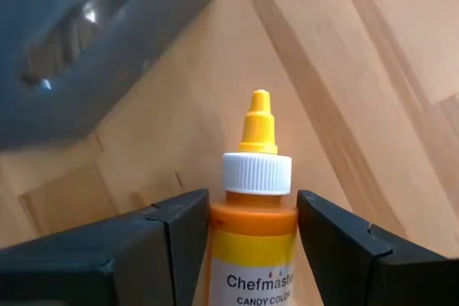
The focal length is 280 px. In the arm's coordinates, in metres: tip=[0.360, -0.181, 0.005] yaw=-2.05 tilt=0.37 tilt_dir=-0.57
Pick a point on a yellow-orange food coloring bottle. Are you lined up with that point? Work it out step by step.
Yellow-orange food coloring bottle: at (252, 212)
Where the gripper would land: (256, 199)
Gap right in the image ≈ -0.004 m
Gap up in the image ≈ -0.002 m
Image right, in the arm's axes = (cos(yaw), sin(yaw)) = (cos(-2.05), sin(-2.05)) = (-0.461, -0.887)
Image up, in the arm's axes = (-sin(yaw), cos(yaw)) = (0.887, -0.461)
Move = gap right × image right + gap up × image up = -0.004 × (-0.461, -0.887) + (-0.002) × (0.887, -0.461) = (0.000, 0.004) m
Target = tip + move = (0.360, -0.181) + (0.000, 0.004) = (0.360, -0.177) m
Length of the move = √(0.000² + 0.004²) = 0.004 m
Lined up (within 0.02 m)? 0.004 < 0.02, so yes
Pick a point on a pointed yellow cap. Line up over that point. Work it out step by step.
Pointed yellow cap: at (258, 119)
Where the gripper would land: (256, 199)
Gap right in the image ≈ 0.000 m
Gap up in the image ≈ 0.030 m
Image right, in the arm's axes = (cos(yaw), sin(yaw)) = (cos(-2.05), sin(-2.05)) = (-0.461, -0.887)
Image up, in the arm's axes = (-sin(yaw), cos(yaw)) = (0.887, -0.461)
Move = gap right × image right + gap up × image up = 0.000 × (-0.461, -0.887) + 0.030 × (0.887, -0.461) = (0.027, -0.014) m
Target = tip + move = (0.360, -0.181) + (0.027, -0.014) = (0.387, -0.195) m
Length of the move = √(0.027² + (-0.014)²) = 0.030 m
Lined up already (within 0.02 m)? 0.030 ≥ 0.02, so no
